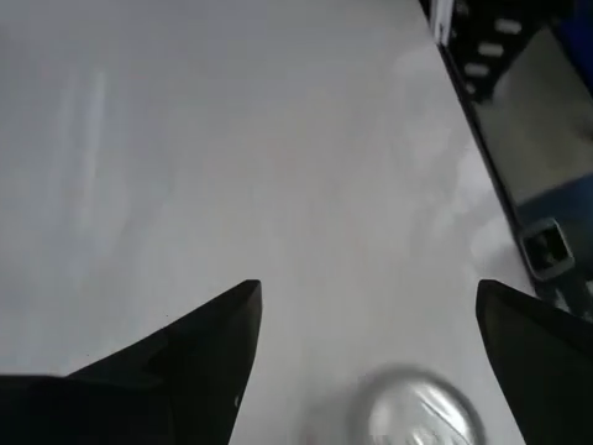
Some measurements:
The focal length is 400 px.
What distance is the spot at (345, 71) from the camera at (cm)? around 44.6 centimetres
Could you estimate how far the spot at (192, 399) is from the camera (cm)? around 6.8 centimetres
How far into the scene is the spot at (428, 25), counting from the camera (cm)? around 52.4 centimetres
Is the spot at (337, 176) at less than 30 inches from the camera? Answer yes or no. yes
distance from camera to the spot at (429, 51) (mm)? around 496 millimetres
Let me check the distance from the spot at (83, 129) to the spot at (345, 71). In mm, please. around 268 millimetres
